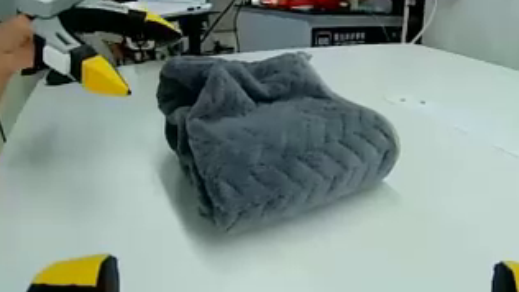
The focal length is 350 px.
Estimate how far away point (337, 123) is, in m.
0.288
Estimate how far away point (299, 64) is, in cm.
37.1
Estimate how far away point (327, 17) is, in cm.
232.8
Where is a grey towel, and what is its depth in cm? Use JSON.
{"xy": [270, 145], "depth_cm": 25.3}
